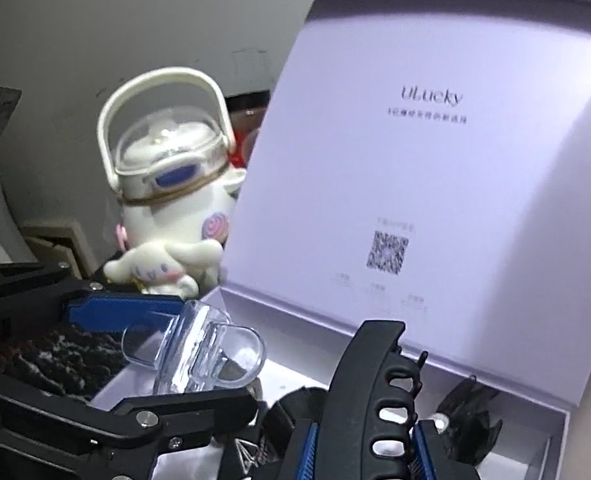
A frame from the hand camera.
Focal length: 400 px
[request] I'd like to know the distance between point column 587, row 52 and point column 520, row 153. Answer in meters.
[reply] 0.076 meters
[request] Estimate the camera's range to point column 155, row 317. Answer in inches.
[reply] 7.1 inches
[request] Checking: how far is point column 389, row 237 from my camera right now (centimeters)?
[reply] 19.8 centimeters
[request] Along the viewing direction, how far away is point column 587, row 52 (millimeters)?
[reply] 152 millimeters
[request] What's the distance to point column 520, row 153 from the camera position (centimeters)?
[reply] 16.6 centimeters
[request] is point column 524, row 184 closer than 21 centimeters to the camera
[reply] Yes
